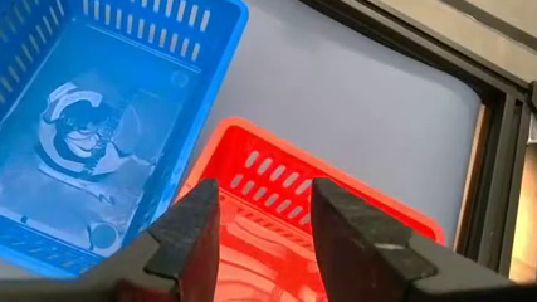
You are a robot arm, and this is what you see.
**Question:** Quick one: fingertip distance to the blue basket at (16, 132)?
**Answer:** 16.1 cm from the fingertips.

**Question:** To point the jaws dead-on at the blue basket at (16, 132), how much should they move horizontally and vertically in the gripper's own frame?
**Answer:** Move 12.2 cm to the left and 2.0 cm down.

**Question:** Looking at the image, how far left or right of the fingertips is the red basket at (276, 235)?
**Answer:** Looks like 1.4 cm to the right.

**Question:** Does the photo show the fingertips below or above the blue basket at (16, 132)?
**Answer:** In the photo, the fingertips are below the blue basket at (16, 132).

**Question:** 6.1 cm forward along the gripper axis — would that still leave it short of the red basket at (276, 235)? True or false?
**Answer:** true

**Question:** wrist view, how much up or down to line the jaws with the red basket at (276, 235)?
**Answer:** Moving 7.5 cm down aligns it.

